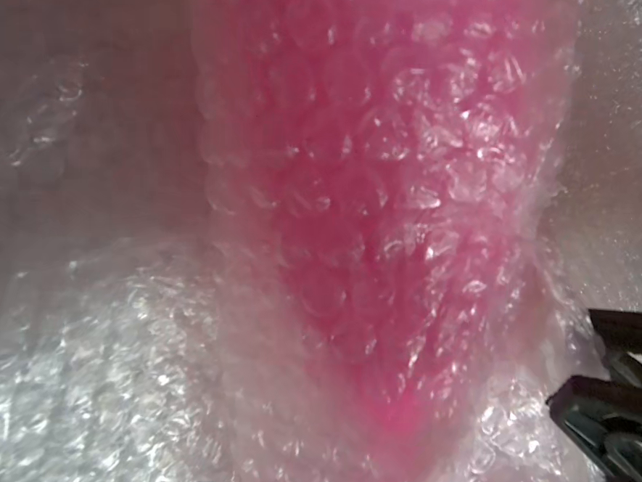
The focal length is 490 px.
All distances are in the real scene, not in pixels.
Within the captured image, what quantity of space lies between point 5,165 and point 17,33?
32mm

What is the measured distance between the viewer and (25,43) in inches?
5.65

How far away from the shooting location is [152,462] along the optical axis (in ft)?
0.542

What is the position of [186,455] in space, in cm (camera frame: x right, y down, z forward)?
(-4.1, 6.4, 16.9)

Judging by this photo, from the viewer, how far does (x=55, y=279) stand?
0.499 feet

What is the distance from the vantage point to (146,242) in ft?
0.517

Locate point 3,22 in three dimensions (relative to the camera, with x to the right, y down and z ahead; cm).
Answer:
(-8.0, -5.3, 14.2)

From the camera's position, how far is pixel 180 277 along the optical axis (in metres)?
0.161

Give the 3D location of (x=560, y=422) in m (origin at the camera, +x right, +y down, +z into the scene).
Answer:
(0.059, 0.042, 0.112)

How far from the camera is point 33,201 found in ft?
0.489

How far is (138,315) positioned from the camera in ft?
0.519

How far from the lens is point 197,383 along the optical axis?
167 mm

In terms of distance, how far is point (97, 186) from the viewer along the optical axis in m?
0.153
